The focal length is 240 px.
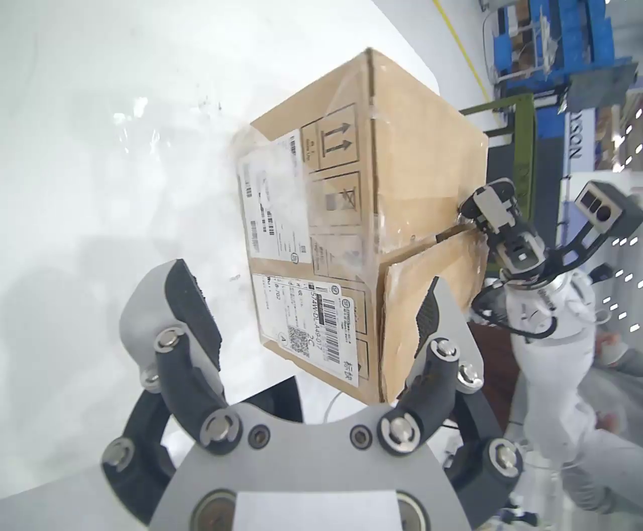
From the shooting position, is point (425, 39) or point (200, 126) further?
point (425, 39)

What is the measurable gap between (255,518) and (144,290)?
3.18 inches

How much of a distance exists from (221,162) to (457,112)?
0.781ft

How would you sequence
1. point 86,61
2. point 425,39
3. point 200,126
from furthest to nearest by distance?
point 425,39 > point 200,126 > point 86,61

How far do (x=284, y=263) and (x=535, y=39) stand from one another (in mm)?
5151

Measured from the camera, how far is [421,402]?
0.208ft

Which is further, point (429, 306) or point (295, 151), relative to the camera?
point (295, 151)

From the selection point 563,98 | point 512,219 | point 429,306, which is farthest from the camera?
point 563,98

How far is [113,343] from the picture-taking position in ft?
0.62

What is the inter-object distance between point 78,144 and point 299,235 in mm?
174

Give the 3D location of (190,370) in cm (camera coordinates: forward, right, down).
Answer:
(7.1, -3.7, 3.1)

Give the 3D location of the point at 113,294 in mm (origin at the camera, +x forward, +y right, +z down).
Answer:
(187, -162, 21)

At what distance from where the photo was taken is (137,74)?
17.9 cm

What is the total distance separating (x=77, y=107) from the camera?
156mm

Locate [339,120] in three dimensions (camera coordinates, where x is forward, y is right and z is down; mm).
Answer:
(146, 16, -92)

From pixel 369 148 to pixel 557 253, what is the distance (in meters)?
0.31

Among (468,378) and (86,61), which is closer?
(468,378)

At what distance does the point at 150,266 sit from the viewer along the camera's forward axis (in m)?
0.20

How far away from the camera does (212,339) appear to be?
0.10 meters

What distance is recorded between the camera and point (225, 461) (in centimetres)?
5.2

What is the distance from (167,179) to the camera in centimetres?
20.5

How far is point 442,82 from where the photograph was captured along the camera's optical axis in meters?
2.16

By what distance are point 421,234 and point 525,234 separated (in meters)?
0.16
